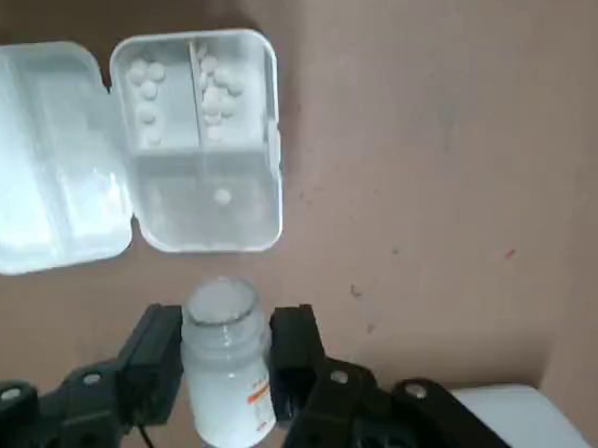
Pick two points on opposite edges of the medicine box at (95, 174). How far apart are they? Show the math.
Physical size ≈ 10.6 cm
Opposite edges: (86, 49), (101, 257)
Size in pixels = √((101 - 86)² + (257 - 49)²) = 209 px
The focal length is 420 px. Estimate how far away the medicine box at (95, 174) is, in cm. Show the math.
Depth = focal length · physical size / size in pixels = 420 · 10.6 / 209 = 21.3 cm
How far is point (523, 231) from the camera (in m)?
0.261
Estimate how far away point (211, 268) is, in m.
0.253
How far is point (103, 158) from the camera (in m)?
0.204
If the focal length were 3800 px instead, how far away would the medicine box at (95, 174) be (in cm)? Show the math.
Depth = focal length · physical size / size in pixels = 3800 · 10.6 / 209 = 192.7 cm
